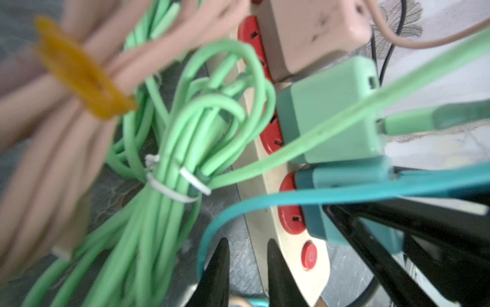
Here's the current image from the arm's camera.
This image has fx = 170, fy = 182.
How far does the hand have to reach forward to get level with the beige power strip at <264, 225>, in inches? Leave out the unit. 0.5
